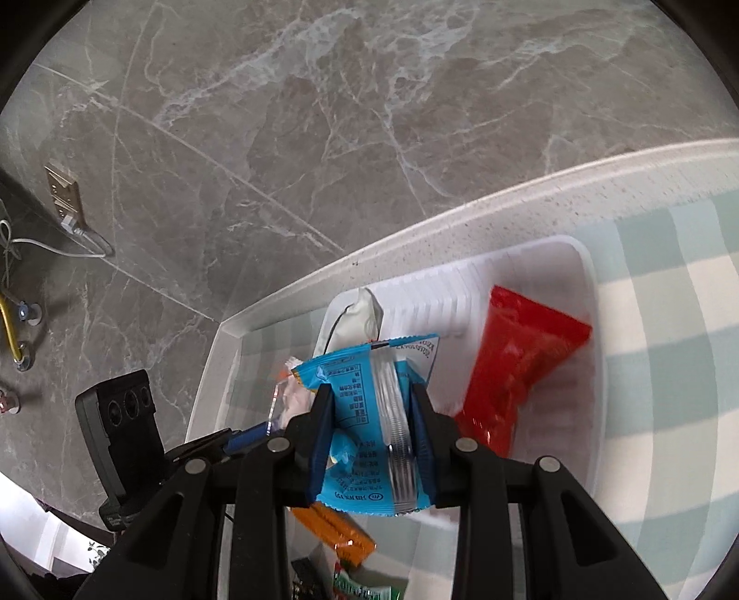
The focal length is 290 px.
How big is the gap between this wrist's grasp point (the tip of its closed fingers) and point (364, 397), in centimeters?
2.4

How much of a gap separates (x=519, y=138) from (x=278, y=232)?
237mm

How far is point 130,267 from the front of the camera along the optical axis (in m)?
0.416

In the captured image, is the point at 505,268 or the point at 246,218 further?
the point at 246,218

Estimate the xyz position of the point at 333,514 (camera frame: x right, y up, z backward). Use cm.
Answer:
(-3.3, -17.7, -21.0)

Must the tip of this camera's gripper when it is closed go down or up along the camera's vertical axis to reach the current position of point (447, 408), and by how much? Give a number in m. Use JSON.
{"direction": "down", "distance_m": 0.031}

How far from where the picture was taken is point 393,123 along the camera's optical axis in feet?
0.491

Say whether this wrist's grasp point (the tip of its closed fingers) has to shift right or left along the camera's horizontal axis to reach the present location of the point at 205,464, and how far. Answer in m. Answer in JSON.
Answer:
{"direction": "left", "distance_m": 0.048}

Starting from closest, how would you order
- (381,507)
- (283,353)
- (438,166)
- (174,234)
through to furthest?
(381,507) < (438,166) < (174,234) < (283,353)

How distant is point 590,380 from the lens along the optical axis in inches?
4.57

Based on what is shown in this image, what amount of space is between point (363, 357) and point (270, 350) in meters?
0.371

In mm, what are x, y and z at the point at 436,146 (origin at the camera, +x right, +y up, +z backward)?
(44, 114, -160)

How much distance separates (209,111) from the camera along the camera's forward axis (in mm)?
144

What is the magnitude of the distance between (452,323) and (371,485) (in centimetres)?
16.7

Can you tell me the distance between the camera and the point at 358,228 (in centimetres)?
25.3

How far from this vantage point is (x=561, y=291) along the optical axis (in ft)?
0.541

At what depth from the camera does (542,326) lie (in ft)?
0.460

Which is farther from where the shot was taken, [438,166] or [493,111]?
[438,166]

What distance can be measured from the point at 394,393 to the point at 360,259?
0.631 ft

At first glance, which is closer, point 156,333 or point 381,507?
point 381,507

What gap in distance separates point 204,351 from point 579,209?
2.245 ft

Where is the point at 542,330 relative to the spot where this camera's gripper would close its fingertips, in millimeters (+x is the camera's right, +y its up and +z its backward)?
(96, 30, -10)

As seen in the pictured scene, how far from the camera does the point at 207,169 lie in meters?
0.200

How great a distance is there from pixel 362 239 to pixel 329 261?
0.059 metres

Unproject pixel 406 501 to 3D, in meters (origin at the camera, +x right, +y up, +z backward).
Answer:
(0.013, -0.067, -0.088)

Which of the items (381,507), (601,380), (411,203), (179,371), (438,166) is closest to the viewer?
(381,507)

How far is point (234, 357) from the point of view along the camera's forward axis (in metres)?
0.582
